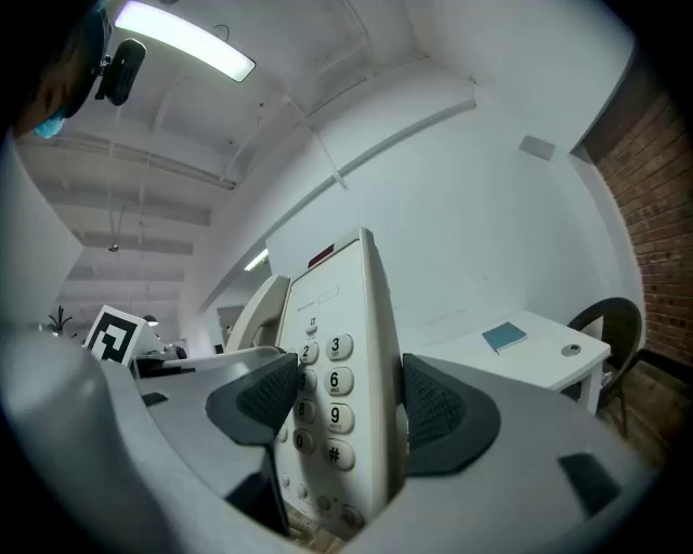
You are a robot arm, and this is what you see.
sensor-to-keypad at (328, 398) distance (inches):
3.1
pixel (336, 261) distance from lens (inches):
4.8
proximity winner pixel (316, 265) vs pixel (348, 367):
pixel (348, 367)
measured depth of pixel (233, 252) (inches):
76.7
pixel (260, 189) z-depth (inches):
67.2
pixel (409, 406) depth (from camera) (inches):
2.7
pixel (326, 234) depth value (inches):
50.1
